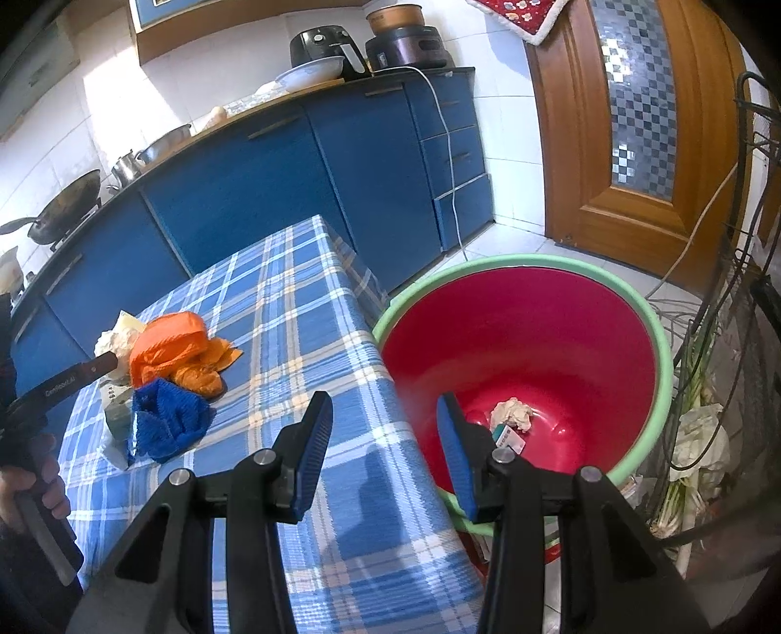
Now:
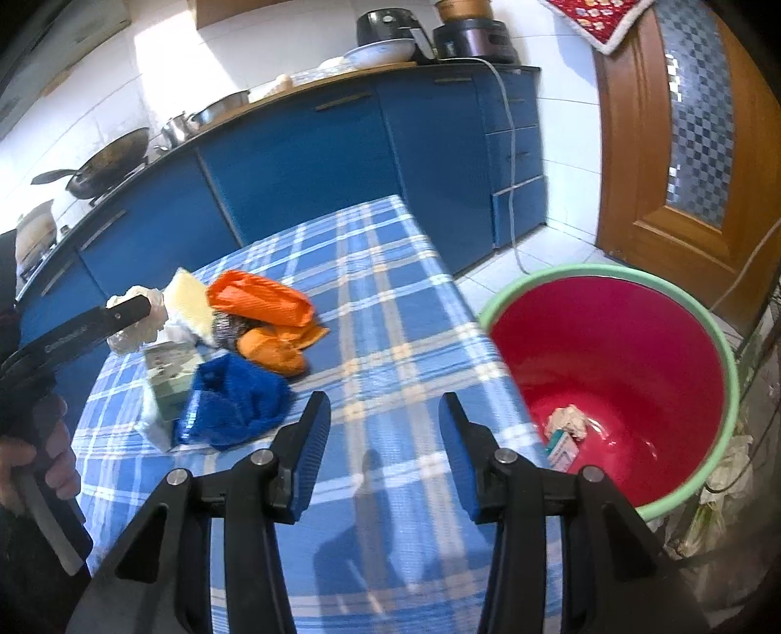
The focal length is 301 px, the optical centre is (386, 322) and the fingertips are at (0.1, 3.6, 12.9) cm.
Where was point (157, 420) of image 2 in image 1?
[112, 441]
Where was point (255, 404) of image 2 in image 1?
[180, 420]
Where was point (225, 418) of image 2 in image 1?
[158, 434]
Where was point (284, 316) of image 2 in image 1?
[188, 345]
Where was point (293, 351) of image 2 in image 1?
[213, 374]
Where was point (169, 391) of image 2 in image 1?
[119, 415]
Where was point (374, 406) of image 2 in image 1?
[269, 414]
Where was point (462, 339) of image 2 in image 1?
[347, 347]
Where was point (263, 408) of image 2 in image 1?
[187, 423]
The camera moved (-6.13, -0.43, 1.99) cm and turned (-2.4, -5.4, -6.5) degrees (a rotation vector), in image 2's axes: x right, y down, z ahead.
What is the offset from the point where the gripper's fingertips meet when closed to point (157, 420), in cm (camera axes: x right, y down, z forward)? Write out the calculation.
Same point in image 1: (112, 441)
Lens distortion: too large to triangulate
Depth ≈ 18.7 cm
Right of the camera ≈ -19.1 cm
Down from the camera ≈ 8.2 cm
Offset = (right, down, depth) − fingertips = (-19.1, 8.2, 18.7) − (0.1, 3.6, 12.9) = (-19.2, 4.6, 5.8) cm
Between the fingers? no
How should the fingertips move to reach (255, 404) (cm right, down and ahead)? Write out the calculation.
Same point in image 1: (180, 420)
Lens distortion: too large to triangulate
Depth ≈ 17.8 cm
Right of the camera ≈ -8.6 cm
Down from the camera ≈ 5.3 cm
Offset = (right, down, depth) − fingertips = (-8.6, 5.3, 17.8) − (0.1, 3.6, 12.9) = (-8.7, 1.7, 4.9) cm
Between the fingers? no
